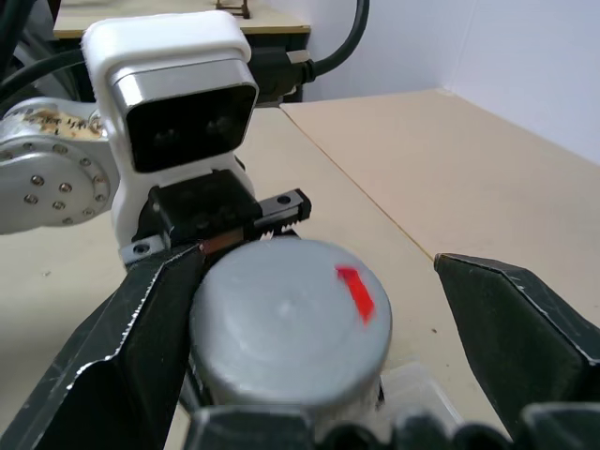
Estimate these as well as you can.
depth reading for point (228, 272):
9.2 cm
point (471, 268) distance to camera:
8.5 cm
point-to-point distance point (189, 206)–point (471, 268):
9.5 cm
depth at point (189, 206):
13.5 cm
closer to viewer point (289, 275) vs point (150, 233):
point (289, 275)
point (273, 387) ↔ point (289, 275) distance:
2.8 cm
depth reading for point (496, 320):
7.5 cm
